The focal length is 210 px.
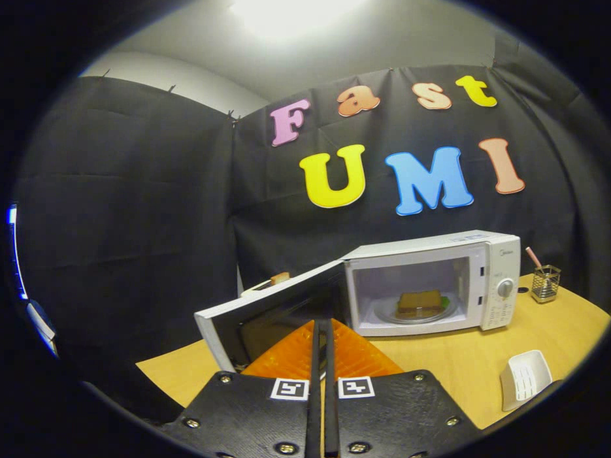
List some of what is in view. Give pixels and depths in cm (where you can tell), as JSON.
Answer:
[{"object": "wooden table", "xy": [461, 360], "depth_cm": 24.7}, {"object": "white microwave", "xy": [491, 281], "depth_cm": 29.7}, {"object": "small wire holder", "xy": [545, 284]}, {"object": "white ridged dish", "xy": [525, 377]}, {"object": "plate", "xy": [386, 311], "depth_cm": 52.0}]

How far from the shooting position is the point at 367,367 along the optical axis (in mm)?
79

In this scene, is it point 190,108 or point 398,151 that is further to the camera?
point 190,108

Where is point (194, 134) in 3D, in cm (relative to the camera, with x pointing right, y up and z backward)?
(-62.7, 60.0, -96.7)

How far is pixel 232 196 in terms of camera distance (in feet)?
3.93

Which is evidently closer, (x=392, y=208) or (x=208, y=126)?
(x=392, y=208)

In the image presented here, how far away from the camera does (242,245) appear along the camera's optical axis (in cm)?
115.4

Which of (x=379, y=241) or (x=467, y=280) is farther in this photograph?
(x=379, y=241)

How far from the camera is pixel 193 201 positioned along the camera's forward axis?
961mm

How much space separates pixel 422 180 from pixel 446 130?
313mm

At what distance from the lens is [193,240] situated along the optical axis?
93.6cm

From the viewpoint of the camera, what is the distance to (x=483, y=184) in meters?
0.63

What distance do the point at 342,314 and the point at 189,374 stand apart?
0.44 meters

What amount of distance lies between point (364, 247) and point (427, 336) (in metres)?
0.37

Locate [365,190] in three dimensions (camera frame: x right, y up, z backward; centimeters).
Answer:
(25.3, 19.1, -87.5)

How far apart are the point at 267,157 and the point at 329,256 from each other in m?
0.70

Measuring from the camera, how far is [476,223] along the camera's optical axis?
0.65 m

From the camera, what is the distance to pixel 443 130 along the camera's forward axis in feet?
2.30
